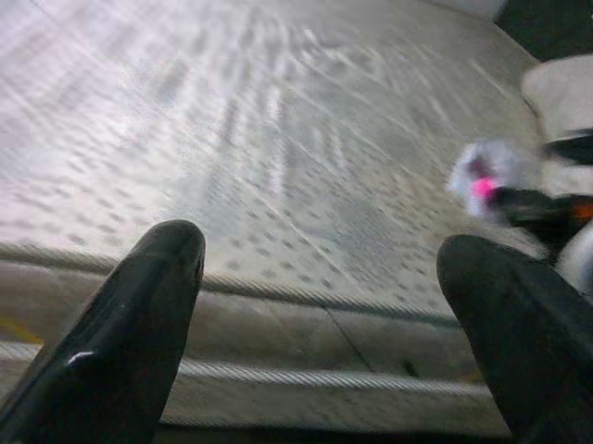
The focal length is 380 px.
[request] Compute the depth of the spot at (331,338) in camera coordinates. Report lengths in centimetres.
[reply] It's about 27.4 cm away.
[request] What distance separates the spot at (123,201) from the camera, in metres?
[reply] Close to 0.281 m.
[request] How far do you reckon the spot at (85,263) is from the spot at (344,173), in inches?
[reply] roughly 10.0 in
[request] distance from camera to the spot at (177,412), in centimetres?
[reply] The depth is 31.7 cm.
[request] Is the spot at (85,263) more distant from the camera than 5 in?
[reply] yes
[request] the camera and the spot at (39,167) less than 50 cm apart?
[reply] yes
